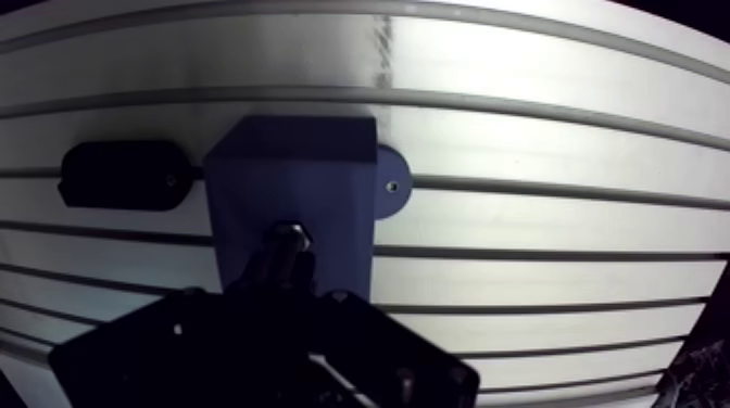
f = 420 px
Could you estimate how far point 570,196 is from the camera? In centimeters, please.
24.8 cm
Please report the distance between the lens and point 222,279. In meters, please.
0.194 m
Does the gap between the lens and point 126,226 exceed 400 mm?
no
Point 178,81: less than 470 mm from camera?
yes
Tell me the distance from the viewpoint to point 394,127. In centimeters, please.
22.9 cm
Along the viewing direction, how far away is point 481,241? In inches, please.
10.4 in
